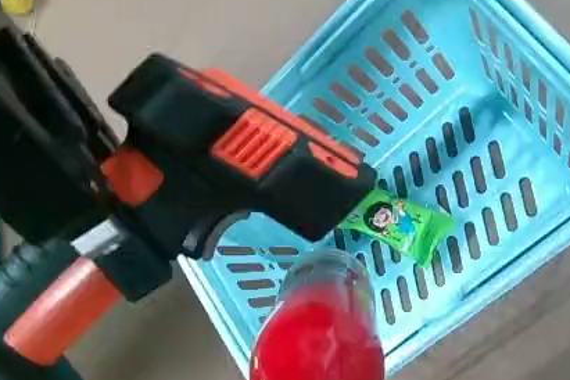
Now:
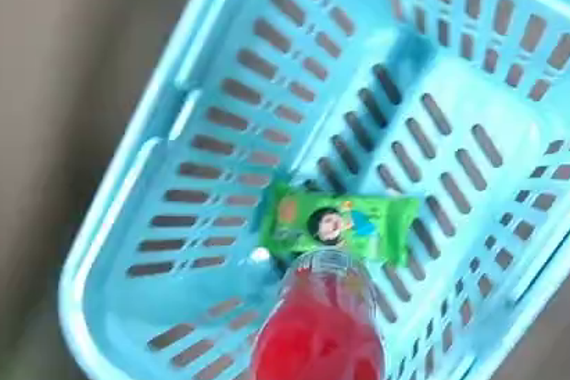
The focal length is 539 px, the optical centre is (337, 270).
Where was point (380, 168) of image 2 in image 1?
[439, 188]
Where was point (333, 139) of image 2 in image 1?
[411, 154]
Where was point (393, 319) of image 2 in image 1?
[408, 309]
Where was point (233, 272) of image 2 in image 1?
hidden
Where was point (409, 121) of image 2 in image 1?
[474, 158]
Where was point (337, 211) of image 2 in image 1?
[391, 207]
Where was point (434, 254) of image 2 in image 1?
[458, 269]
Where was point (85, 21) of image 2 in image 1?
[266, 13]
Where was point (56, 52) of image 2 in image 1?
[238, 29]
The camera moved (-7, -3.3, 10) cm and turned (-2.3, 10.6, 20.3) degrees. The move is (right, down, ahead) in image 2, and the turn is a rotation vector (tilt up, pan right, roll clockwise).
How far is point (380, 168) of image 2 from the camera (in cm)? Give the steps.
In image 1: (439, 188)
Lens distortion: small
Corrected for the turn = (439, 188) rotated by (2.3, -10.6, -20.3) degrees = (302, 154)
Parallax in x = 302 - 380 = -78 px
Pixels from centre = 302 - 337 = -35 px
Depth = (focal length * move right - pixels from centre * move ahead) / parallax = (539 * (-7) - (-35) * 10) / (-78) = (-3773 - (-350)) / (-78) = -3423 / (-78) = 43.9 cm
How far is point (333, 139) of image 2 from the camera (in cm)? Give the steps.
In image 1: (411, 154)
Lens distortion: small
Corrected for the turn = (411, 154) rotated by (2.3, -10.6, -20.3) degrees = (264, 131)
Parallax in x = 264 - 333 = -69 px
Pixels from centre = 264 - 337 = -73 px
Depth = (focal length * move right - pixels from centre * move ahead) / parallax = (539 * (-7) - (-73) * 10) / (-69) = (-3773 - (-730)) / (-69) = -3043 / (-69) = 44.1 cm
